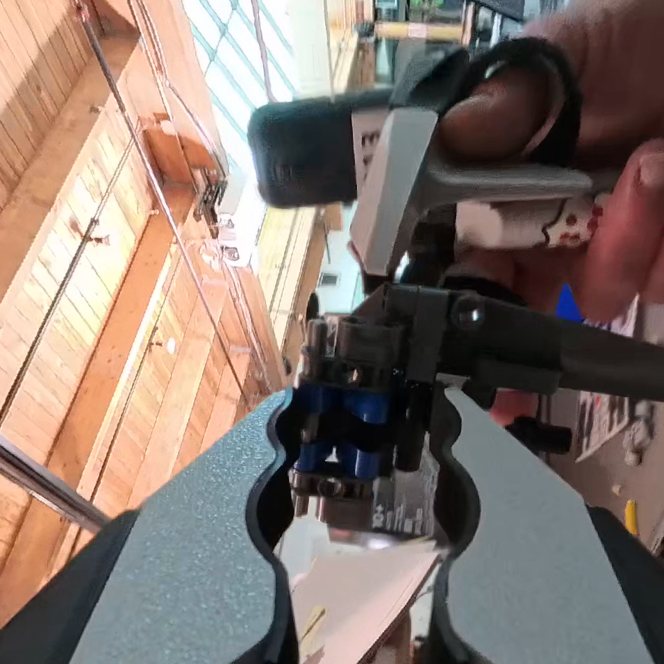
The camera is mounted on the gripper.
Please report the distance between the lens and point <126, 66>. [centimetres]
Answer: It's about 447.8 cm away.
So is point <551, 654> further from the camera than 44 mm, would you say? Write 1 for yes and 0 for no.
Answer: 1
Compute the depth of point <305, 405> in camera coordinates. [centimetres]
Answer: 13.7 cm, roughly.
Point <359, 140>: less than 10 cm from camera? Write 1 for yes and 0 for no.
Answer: 0
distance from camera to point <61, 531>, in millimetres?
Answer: 3627 mm or so.
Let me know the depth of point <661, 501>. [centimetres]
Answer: About 33.4 cm.
